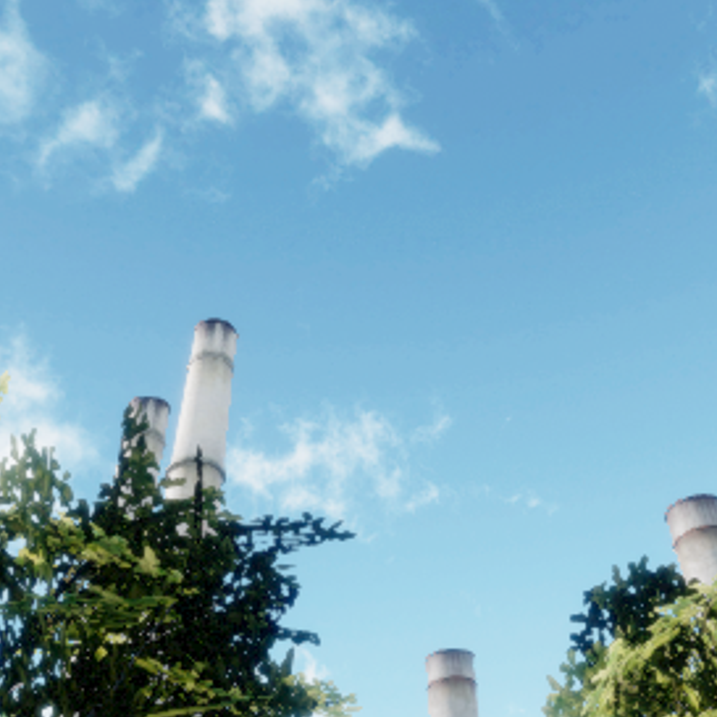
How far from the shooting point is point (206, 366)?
4054cm

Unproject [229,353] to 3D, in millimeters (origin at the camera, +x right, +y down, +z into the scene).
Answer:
(-5727, 95, 41782)

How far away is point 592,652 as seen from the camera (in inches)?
423

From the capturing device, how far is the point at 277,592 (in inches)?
411

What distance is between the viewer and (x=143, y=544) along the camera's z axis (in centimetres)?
1012

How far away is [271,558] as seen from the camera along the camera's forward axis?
34.2 feet

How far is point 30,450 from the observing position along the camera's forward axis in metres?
9.40

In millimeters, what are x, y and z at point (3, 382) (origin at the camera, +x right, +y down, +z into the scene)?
(-4152, 385, 11064)

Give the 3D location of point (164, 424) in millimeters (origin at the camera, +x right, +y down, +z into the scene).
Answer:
(-9715, 3840, 46402)

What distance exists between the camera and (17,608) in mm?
8927

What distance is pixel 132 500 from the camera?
10.4 m

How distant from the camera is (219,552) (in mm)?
9373
